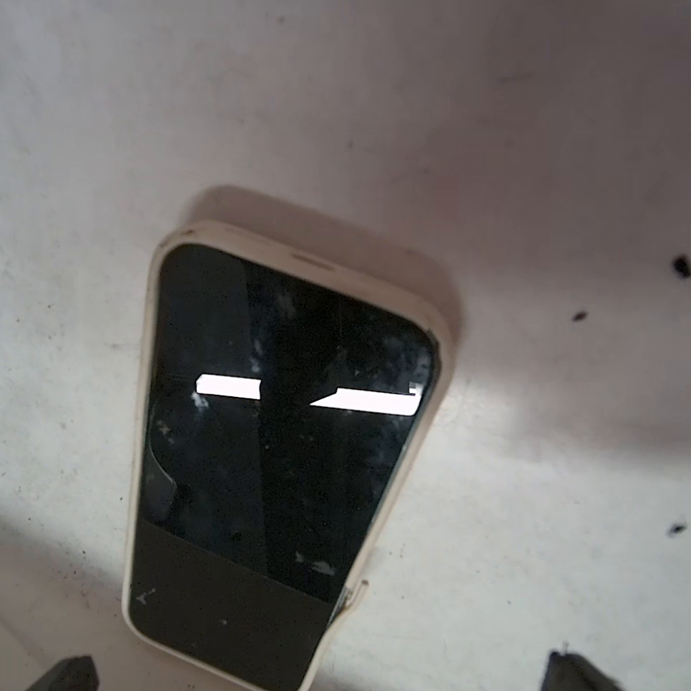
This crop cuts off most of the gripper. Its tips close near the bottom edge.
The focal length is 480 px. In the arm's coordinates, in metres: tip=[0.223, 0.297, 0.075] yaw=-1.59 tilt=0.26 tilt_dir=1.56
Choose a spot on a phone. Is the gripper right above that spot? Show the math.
Phone: at (290, 354)
Where the gripper would land: (360, 521)
Offset right in the picture ≈ -0.020 m
Offset up in the picture ≈ 0.047 m
Picture right, in the arm's axes = (cos(yaw), sin(yaw)) = (cos(-1.59), sin(-1.59)) = (-0.019, -1.000)
Picture up, in the arm's axes = (-sin(yaw), cos(yaw)) = (1.000, -0.019)
Move = offset right · picture right + offset up · picture up = -0.020 · (-0.019, -1.000) + 0.047 · (1.000, -0.019) = (0.047, 0.019) m
Goal = tip + move = (0.223, 0.297) + (0.047, 0.019) = (0.270, 0.316) m
Distance to move = √(0.047² + 0.019²) = 0.051 m
Lined up (within 0.02 m)? 0.051 ≥ 0.02, so no
